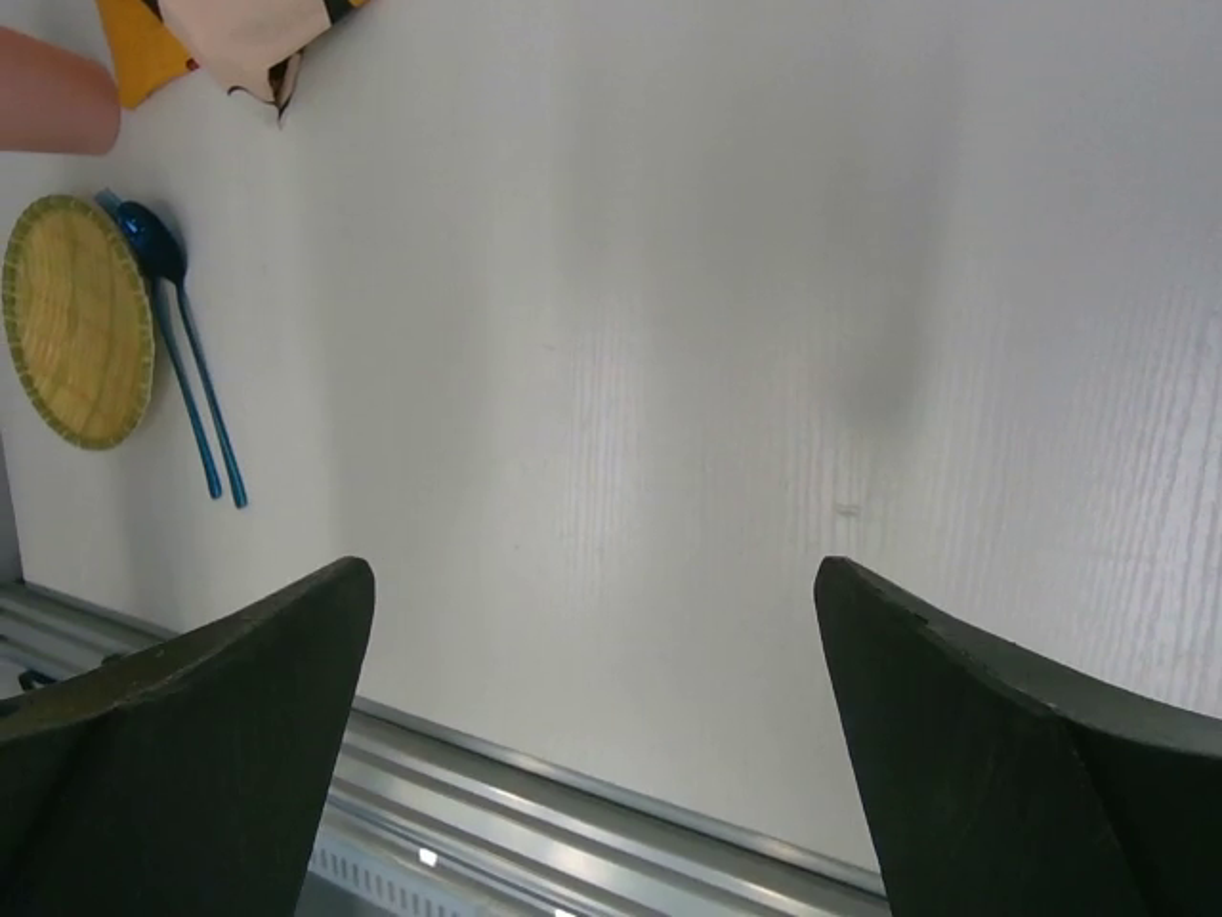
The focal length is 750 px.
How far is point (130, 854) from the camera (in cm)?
7.3
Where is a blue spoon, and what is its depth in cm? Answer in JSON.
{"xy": [163, 262], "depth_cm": 48.5}
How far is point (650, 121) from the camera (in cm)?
32.6
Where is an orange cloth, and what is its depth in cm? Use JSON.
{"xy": [149, 58], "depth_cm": 46.7}
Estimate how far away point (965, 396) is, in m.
0.291
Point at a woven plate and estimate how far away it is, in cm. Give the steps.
Location: (79, 319)
Endpoints: (63, 196), (91, 447)
Size in the image = √((91 − 63)² + (447 − 196)²) = 253 px
True size ≈ 17.6 cm
Distance = focal length × true size / size in the image = 750 × 17.6 / 253 = 52.2 cm
